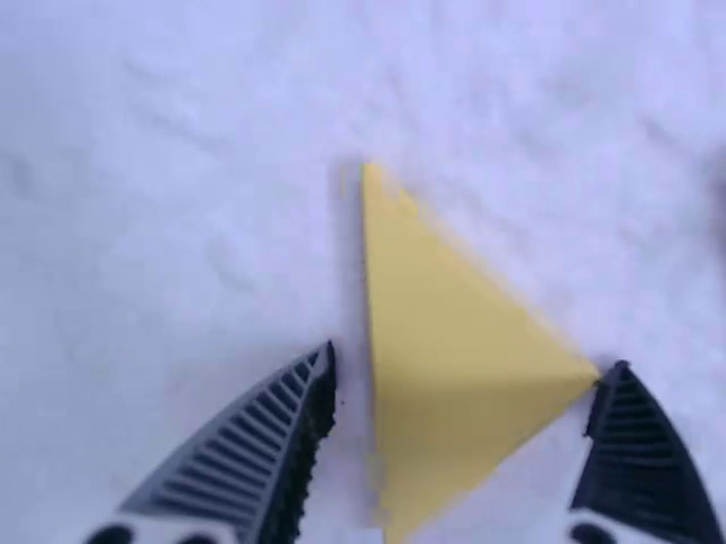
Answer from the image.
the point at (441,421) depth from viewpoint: 12.2 cm.
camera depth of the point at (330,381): 11.4 cm.
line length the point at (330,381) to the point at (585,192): 6.6 cm.
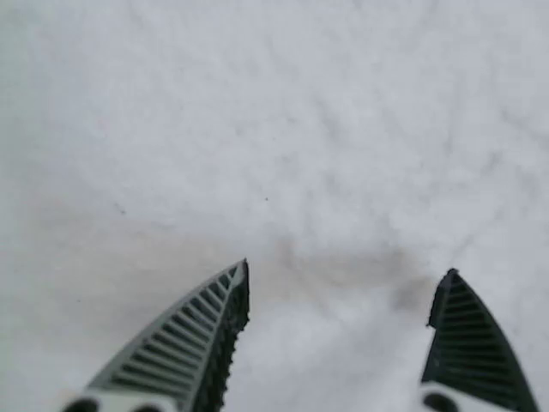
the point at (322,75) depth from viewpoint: 11.0 cm.
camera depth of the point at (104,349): 14.1 cm.
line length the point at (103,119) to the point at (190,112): 2.6 cm.
